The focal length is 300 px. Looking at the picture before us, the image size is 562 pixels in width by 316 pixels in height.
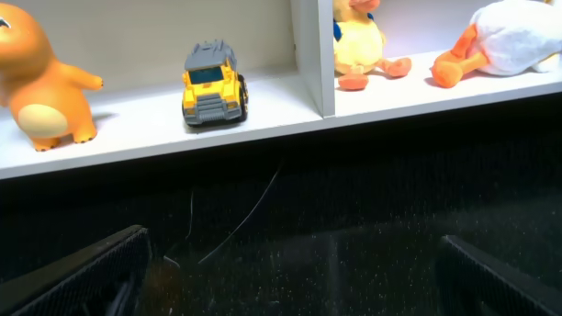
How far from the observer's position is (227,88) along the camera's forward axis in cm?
29.3

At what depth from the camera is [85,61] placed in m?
0.423

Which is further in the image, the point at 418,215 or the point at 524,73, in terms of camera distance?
the point at 524,73

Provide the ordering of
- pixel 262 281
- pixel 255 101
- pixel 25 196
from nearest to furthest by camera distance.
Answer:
pixel 262 281 < pixel 255 101 < pixel 25 196

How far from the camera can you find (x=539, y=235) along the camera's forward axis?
0.265 m

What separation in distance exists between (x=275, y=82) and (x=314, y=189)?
0.513 ft

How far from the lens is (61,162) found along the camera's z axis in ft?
0.974

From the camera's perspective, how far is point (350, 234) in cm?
29.0

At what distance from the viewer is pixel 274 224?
31.3 centimetres

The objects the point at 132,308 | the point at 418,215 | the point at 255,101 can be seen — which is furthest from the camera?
the point at 255,101

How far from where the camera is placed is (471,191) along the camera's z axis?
0.320 metres

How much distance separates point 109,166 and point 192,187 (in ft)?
0.525

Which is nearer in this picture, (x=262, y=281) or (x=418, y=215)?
(x=262, y=281)

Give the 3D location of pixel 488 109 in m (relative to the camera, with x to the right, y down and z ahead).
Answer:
(0.308, -0.071, 0.442)

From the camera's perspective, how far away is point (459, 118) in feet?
1.451

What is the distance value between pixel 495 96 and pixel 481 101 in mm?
15

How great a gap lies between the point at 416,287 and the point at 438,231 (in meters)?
0.068

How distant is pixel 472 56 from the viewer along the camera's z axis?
0.338 metres

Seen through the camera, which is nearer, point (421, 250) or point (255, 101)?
point (421, 250)

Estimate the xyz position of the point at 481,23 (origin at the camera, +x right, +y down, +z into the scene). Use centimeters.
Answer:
(21.5, -14.4, 32.0)

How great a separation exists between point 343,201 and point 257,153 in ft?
0.510

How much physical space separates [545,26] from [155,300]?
0.455m

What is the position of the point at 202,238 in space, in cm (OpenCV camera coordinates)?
(-8.2, 8.4, 30.8)
